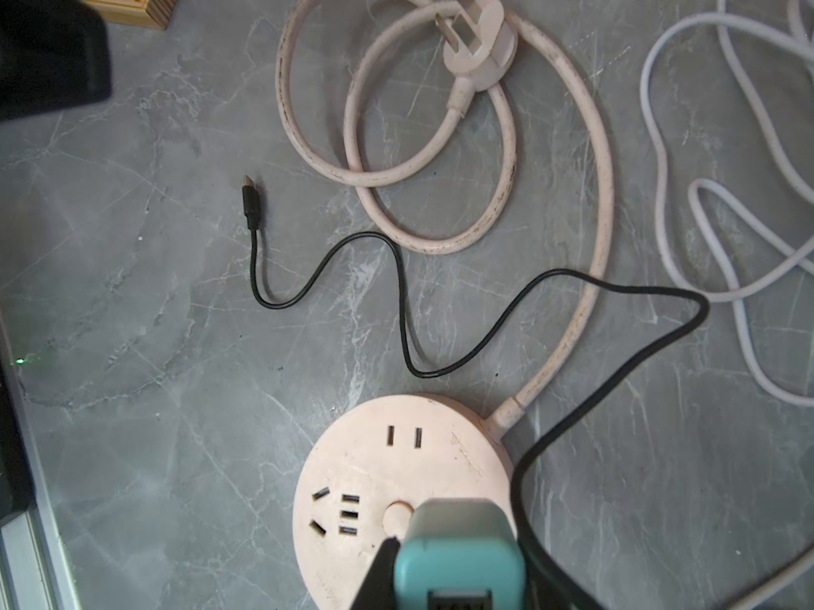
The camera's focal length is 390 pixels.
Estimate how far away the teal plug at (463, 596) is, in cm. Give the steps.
Physical size ≈ 2.5 cm
Edge pixels: (395, 596), (524, 596)
Size in pixels = 524 − 395 = 129 px
Distance = focal length × physical size / size in pixels = 390 × 2.5 / 129 = 7.6 cm
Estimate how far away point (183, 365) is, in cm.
22.9
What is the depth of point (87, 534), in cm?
22.6
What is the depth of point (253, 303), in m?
0.225
